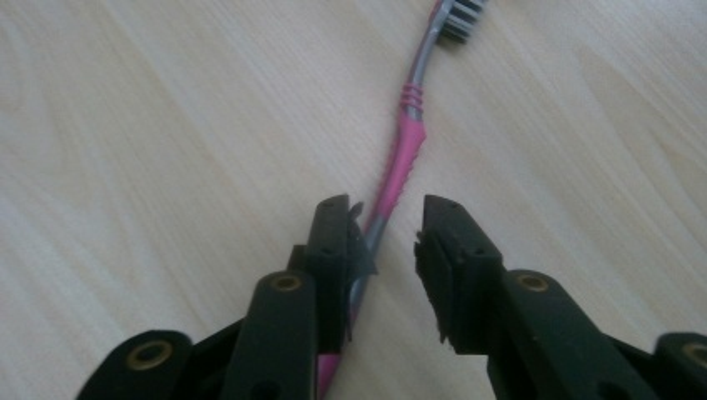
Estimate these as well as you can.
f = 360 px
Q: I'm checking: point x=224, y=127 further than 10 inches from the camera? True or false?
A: False.
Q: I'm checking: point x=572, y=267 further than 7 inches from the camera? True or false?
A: False.
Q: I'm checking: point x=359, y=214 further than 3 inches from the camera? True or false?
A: True.
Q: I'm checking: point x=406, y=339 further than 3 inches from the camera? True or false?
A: True.
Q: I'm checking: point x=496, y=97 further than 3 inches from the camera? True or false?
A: True.
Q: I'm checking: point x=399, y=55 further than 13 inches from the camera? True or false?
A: False.
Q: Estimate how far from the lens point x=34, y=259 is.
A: ~5.0 inches.
